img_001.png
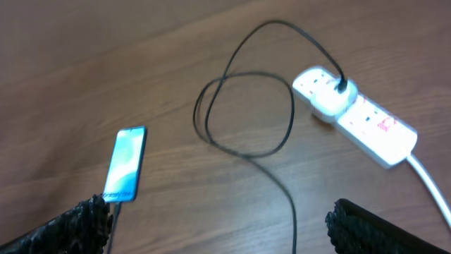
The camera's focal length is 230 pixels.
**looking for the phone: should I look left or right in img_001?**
left

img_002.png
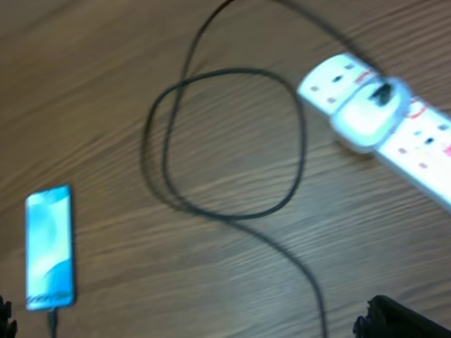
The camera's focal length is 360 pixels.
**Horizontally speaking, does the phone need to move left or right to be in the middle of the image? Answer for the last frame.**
right

